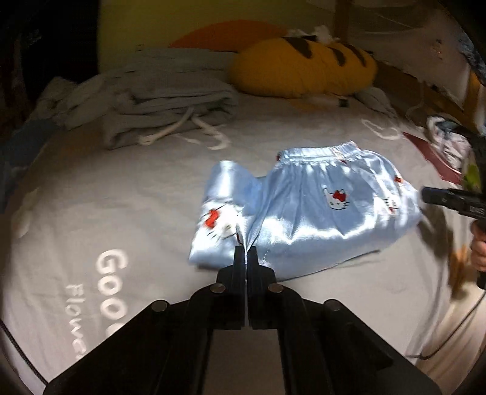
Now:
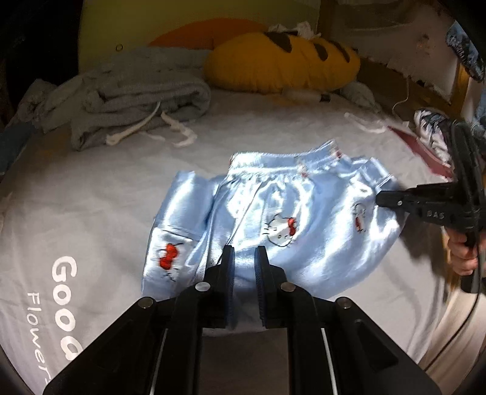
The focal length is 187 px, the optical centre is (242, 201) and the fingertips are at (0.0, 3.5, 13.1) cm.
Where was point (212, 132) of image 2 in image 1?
[243, 137]
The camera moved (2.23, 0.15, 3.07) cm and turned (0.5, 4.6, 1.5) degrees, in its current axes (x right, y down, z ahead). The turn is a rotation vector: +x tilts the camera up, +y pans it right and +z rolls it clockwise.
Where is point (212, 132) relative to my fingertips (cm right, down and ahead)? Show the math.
Same point in image 1: (243, 137)
Lens distortion: too large to triangulate
Depth by eye ≈ 28.6 cm
Right of the camera ≈ -4.8 cm
Down from the camera ≈ -11.2 cm
From the fingertips = (right, down, depth) - fingertips = (-4.8, -11.2, 28.6) - (0.0, 3.5, 13.1) = (-4.8, -14.7, 15.5) cm
Would closing now pinch that exact spot? no
